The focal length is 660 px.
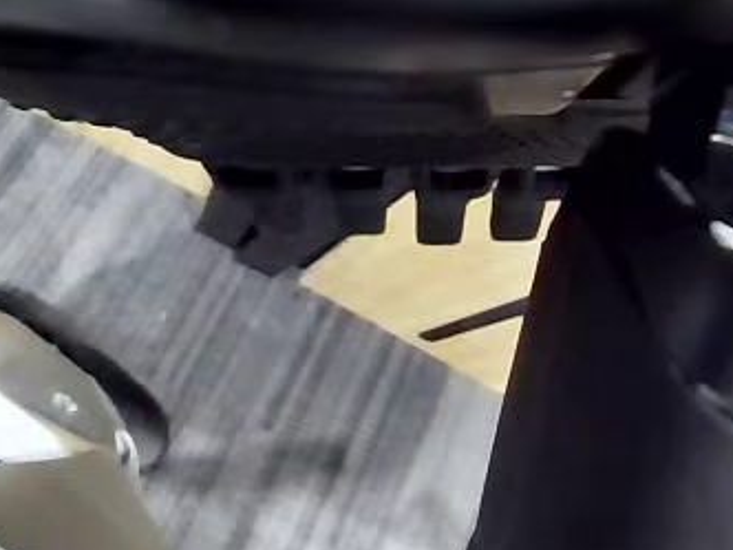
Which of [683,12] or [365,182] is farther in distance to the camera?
[365,182]

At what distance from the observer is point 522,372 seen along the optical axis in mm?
70

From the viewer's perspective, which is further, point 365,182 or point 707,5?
point 365,182

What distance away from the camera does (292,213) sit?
0.11m

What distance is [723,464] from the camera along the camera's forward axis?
49mm

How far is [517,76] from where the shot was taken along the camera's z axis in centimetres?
5.7

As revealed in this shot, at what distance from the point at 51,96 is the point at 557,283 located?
0.173ft

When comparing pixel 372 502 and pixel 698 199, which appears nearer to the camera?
pixel 698 199

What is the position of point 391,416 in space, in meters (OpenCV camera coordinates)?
(0.027, 0.142, 0.659)

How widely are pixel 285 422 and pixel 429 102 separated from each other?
23.00 inches

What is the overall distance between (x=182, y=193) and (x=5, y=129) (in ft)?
0.48

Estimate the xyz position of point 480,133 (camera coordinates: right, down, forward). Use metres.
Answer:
(0.013, -0.016, 0.072)

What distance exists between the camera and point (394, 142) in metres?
0.08

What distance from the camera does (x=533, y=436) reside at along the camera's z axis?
0.07 m

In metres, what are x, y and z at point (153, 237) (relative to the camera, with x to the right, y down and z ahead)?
(-0.188, -0.033, 0.596)

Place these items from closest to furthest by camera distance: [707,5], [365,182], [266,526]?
[707,5]
[365,182]
[266,526]

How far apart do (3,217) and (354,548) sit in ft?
1.41

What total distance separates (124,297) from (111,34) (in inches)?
22.11

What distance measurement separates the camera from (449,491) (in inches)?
26.55

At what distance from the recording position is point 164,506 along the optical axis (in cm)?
57.8

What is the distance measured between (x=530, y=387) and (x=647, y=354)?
17 millimetres

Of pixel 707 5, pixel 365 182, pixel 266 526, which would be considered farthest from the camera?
pixel 266 526

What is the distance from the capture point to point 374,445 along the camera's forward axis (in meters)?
0.65
